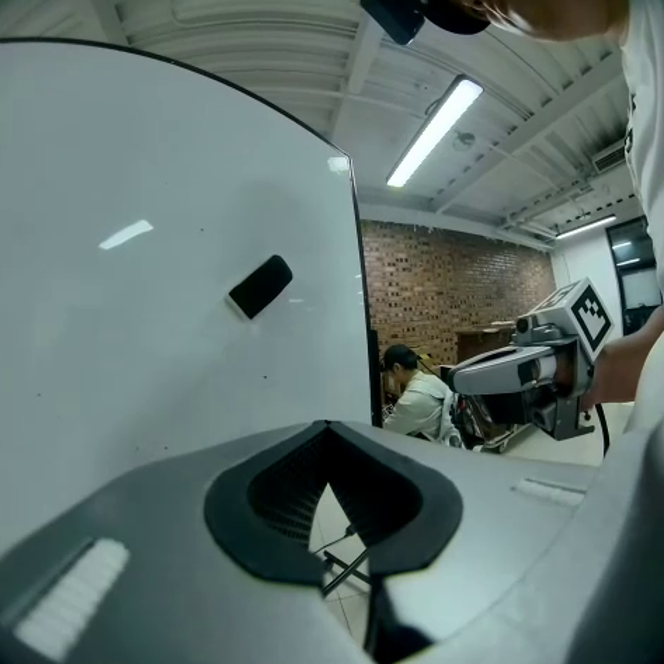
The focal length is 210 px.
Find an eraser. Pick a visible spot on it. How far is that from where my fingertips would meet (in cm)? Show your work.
Where the fingertips would meet: at (342, 418), depth ≈ 11.0 cm
Eraser: at (257, 285), depth ≈ 32.8 cm
Forward = object depth - fingertip depth = 32.8 - 11.0 = 21.8 cm
Right of the fingertips ≈ -12.1 cm
Down from the fingertips ≈ -11.1 cm
Distance = √(forward² + right² + down²) = √(21.8² + (-12.1)² + (-11.1)²) = 27.3 cm
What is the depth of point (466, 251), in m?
2.814
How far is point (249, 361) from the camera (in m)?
0.309
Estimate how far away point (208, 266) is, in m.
0.276
